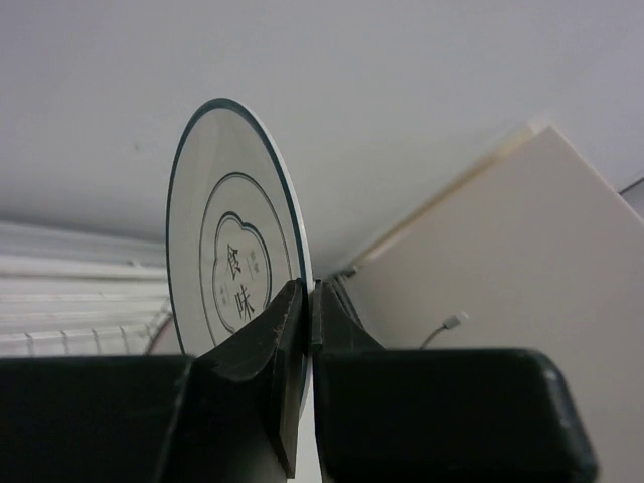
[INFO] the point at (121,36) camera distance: 363 mm
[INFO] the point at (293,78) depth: 485 mm
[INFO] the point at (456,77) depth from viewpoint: 608 mm
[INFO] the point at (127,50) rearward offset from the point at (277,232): 209 mm
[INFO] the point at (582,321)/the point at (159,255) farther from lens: the point at (582,321)
